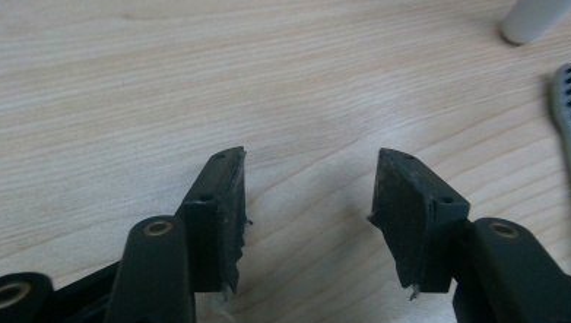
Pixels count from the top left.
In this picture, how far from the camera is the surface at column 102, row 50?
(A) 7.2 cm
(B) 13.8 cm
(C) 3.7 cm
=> (B) 13.8 cm
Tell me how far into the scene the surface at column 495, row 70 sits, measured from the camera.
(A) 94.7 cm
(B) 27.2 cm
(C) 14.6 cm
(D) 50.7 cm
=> (C) 14.6 cm
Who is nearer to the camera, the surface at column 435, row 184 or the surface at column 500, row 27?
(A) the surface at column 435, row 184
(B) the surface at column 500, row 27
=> (A) the surface at column 435, row 184
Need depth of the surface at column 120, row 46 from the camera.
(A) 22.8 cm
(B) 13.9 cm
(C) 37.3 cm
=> (B) 13.9 cm
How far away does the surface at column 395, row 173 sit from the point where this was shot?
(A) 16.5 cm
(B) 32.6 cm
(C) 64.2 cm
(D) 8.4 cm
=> (D) 8.4 cm
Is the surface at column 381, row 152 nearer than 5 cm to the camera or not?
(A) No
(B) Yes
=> (A) No
